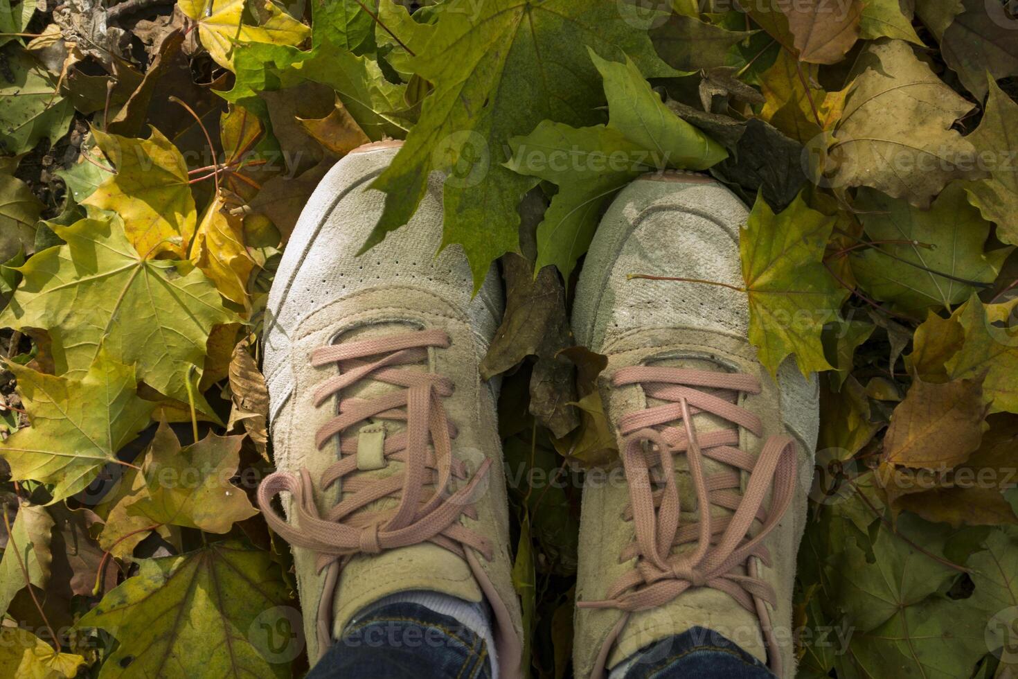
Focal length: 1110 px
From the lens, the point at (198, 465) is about 51.7 cm away.
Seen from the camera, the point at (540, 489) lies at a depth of 54.4 cm.
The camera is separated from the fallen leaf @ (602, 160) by 49.5 cm.
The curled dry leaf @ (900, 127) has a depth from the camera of 49.5 cm.
